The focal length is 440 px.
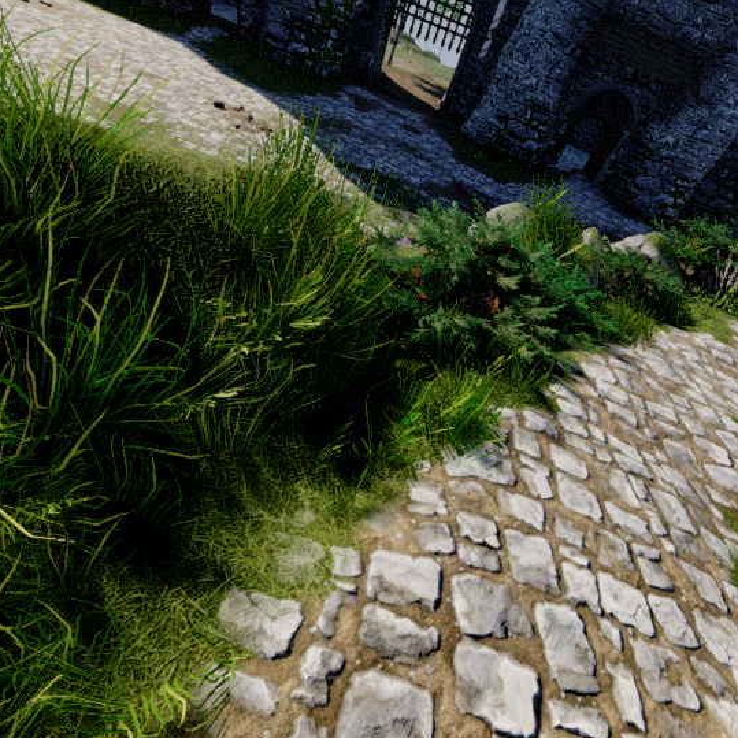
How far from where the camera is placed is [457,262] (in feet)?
13.8

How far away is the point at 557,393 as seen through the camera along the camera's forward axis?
160 inches

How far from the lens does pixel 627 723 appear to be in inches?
79.4

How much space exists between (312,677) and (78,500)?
1193 mm

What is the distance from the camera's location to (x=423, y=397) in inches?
131

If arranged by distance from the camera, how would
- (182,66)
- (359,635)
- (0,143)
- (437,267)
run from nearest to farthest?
(359,635)
(0,143)
(437,267)
(182,66)

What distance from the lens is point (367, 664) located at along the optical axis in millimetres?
1856

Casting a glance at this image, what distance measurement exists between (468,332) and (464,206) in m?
12.2

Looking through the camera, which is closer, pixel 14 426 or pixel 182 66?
pixel 14 426

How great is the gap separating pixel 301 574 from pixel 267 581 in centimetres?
16

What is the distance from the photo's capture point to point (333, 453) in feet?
9.55

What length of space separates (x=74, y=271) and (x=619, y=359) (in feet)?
18.1

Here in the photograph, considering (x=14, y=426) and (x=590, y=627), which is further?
(x=590, y=627)

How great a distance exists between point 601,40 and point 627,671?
79.8 feet

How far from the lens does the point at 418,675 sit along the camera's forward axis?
1.88m

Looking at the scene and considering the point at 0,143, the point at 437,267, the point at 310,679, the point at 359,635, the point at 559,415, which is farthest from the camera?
the point at 437,267

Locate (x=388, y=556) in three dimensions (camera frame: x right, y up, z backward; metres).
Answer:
(0.10, -0.94, -2.26)

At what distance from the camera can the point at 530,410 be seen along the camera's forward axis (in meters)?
3.66

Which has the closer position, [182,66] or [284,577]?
[284,577]

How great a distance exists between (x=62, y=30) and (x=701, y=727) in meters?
21.1

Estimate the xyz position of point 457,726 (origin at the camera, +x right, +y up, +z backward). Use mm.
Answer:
(360, -1415, -1801)

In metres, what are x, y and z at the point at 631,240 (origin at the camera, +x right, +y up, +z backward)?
(5.77, 2.83, -9.19)

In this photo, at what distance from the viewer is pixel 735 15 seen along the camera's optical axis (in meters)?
17.2
